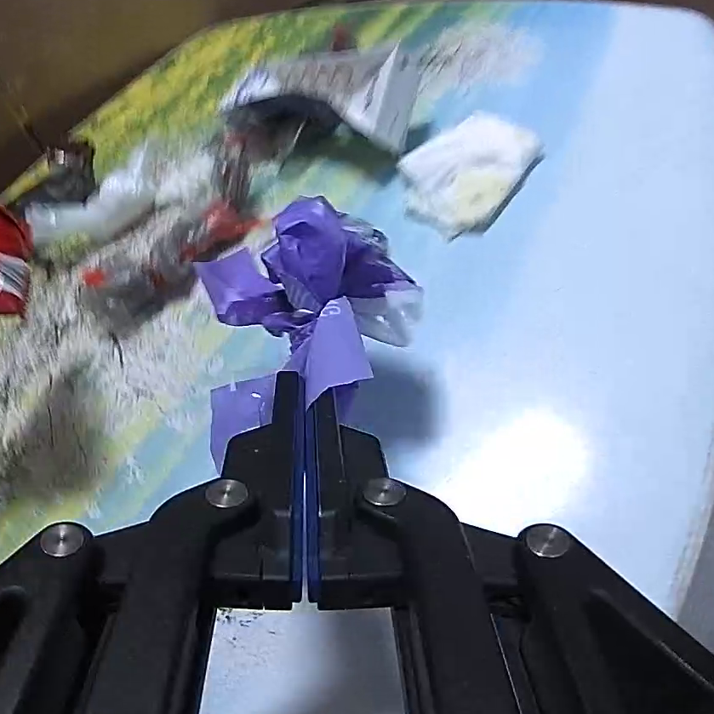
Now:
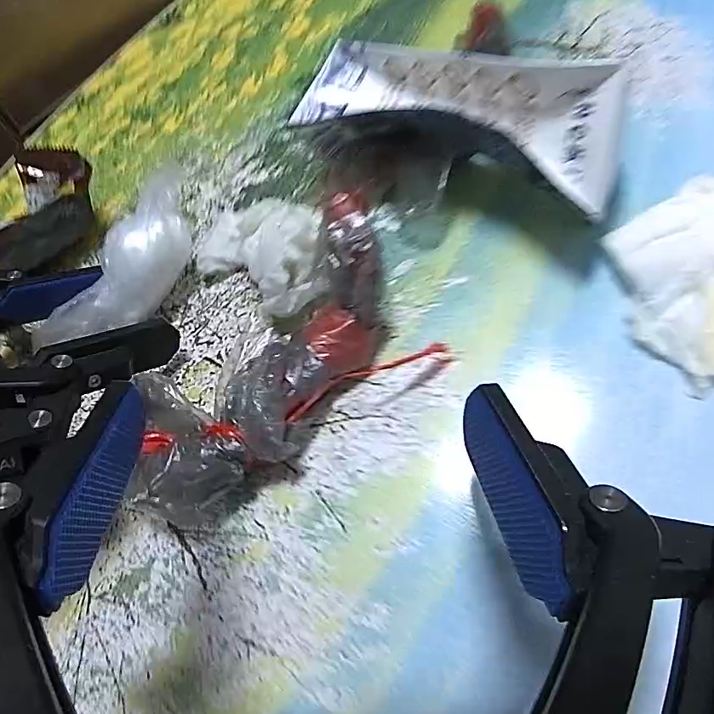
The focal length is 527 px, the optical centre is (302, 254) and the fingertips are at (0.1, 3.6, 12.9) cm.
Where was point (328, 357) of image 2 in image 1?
[213, 228]
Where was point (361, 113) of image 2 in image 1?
[254, 102]
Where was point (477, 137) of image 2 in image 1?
[315, 107]
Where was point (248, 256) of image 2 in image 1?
[183, 191]
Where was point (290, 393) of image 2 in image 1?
[185, 245]
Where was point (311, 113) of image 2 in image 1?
[228, 106]
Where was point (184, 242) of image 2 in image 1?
[150, 190]
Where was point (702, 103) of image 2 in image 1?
[519, 78]
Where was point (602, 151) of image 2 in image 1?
[381, 99]
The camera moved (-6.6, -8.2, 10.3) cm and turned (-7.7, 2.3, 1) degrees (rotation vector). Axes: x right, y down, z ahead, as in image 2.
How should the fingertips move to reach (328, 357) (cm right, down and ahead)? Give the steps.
In image 1: (213, 228)
Lens distortion: small
Without the rotation = (213, 228) rotated by (7.7, -2.3, -1) degrees = (188, 157)
Shift in y = 157 - 357 = -200 px
Pixels from centre = 157 - 254 = -97 px
Depth = (focal length * move down - pixels from centre * move ahead) / shift = (527 * (-8.2) - (-97) * 10.3) / (-200) = (-4321.4 - (-999.1)) / (-200) = -3322.3 / (-200) = 16.6 cm
Right of the camera = (x - centre x) * depth / focal length = (328 - 302) * 16.6 / 527 = 0.8 cm
Down from the camera = (y - centre y) * depth / focal length = (357 - 254) * 16.6 / 527 = 3.2 cm
Offset = (right, down, depth) - fingertips = (0.8, 3.2, 16.6) - (0.1, 3.6, 12.9) = (0.7, -0.4, 3.7) cm
Would closing now pinch that exact spot? no
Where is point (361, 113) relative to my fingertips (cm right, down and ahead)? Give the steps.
In image 1: (254, 102)
Lens distortion: small
Without the rotation = (254, 102) rotated by (7.7, -2.3, -1) degrees = (226, 22)
Shift in x = 226 - 361 = -135 px
Pixels from centre = 226 - 302 = -76 px
Depth = (focal length * move right - pixels from centre * move ahead) / shift = (527 * (-6.6) - (-76) * 10.3) / (-135) = (-3478.2 - (-782.8)) / (-135) = -2695.4 / (-135) = 20.0 cm
Right of the camera ≈ 2.3 cm
Down from the camera ≈ -5.5 cm
Offset = (right, down, depth) - fingertips = (2.3, -5.5, 20.0) - (0.1, 3.6, 12.9) = (2.2, -9.1, 7.1) cm
Would closing now pinch that exact spot? no
